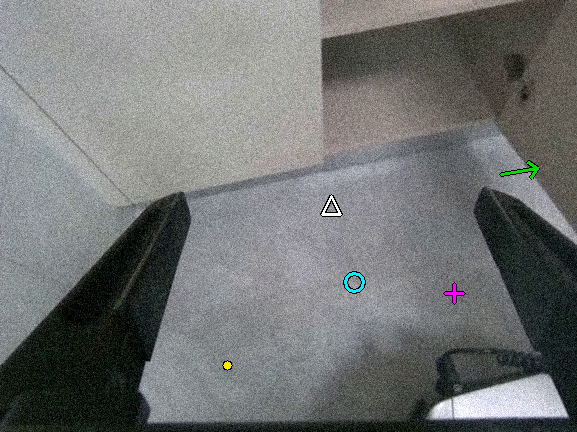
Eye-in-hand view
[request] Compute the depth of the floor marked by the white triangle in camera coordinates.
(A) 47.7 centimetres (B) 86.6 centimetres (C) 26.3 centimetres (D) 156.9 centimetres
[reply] (B)
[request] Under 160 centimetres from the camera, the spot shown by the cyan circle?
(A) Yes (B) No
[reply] (A)
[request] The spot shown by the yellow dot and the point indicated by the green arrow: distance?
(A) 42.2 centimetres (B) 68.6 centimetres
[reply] (B)
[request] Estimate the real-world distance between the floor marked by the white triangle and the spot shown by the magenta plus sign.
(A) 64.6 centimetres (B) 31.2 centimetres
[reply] (B)
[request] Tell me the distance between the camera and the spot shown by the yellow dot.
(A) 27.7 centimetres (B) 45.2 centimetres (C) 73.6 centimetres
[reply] (C)
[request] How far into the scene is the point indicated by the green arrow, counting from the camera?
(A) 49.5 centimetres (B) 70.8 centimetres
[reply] (B)
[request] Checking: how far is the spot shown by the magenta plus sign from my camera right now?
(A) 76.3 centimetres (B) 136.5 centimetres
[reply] (A)
